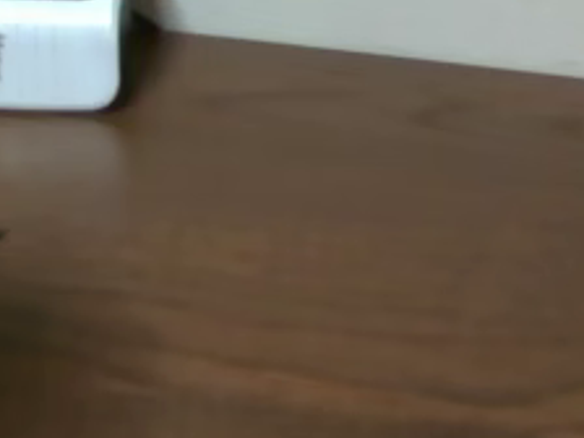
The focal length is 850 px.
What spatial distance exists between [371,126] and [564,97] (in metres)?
0.14

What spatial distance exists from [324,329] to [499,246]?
0.11m

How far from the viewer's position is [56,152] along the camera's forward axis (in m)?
0.47

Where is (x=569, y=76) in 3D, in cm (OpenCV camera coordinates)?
(19.6, -10.0, 57.2)

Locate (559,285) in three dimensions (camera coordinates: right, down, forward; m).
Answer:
(0.127, 0.031, 0.389)

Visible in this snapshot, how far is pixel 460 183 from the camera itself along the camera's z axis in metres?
0.46

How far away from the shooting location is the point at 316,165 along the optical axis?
1.539 feet

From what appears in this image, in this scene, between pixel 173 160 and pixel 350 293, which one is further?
pixel 173 160

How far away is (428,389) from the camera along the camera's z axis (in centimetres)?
33.4

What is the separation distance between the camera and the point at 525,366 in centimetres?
34.5

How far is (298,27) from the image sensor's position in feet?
1.93

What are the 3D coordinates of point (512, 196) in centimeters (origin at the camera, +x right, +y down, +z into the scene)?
(12.0, -1.2, 45.0)

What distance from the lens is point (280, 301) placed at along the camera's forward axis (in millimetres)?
376

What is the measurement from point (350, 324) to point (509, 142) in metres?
0.19

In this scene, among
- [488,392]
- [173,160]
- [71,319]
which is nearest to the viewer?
[488,392]

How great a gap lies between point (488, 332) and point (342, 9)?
29.2cm

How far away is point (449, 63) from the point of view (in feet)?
1.92

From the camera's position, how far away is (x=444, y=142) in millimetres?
496

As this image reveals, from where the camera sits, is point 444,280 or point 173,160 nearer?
point 444,280

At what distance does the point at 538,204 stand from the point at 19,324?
0.852ft

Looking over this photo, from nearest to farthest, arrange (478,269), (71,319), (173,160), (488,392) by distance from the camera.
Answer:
(488,392) < (71,319) < (478,269) < (173,160)

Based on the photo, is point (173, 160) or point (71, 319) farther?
point (173, 160)

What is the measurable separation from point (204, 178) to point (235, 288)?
0.09m
